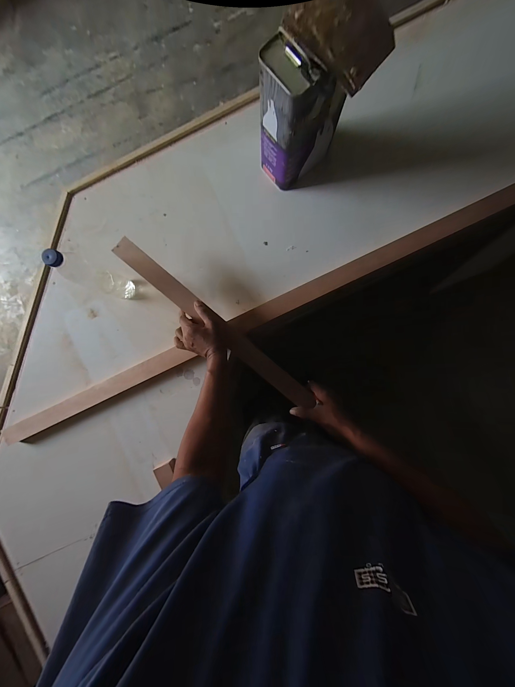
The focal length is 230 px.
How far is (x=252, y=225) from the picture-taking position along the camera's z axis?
70.8 centimetres

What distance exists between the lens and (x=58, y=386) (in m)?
0.643

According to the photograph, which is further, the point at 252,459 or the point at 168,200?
the point at 168,200

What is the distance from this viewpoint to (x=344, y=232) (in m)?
0.708

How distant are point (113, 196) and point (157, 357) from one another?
0.472 m

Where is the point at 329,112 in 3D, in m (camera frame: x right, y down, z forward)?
(0.147, -0.471, 0.467)

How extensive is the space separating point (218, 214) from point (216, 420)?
539 mm

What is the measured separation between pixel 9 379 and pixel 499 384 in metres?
1.799

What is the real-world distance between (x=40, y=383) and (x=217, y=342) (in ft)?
1.846

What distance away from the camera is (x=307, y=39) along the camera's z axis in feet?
1.211

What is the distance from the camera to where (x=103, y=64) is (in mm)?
1536

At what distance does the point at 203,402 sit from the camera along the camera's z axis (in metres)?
0.432

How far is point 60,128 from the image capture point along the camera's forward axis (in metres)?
1.498

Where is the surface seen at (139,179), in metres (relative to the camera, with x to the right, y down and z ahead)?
(-0.328, -0.455, 0.637)

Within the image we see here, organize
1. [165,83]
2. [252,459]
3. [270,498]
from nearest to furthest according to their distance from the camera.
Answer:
[270,498] < [252,459] < [165,83]

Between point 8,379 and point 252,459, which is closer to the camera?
point 252,459

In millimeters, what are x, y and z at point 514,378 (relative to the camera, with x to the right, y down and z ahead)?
(1061, 143, 944)

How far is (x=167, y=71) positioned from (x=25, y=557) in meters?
2.504

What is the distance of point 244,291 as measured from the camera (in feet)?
2.042

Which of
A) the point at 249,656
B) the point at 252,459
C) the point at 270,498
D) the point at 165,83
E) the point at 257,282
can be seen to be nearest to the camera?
the point at 249,656

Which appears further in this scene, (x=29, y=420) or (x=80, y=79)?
(x=80, y=79)

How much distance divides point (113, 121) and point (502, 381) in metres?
2.591

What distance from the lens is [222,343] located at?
0.514 meters
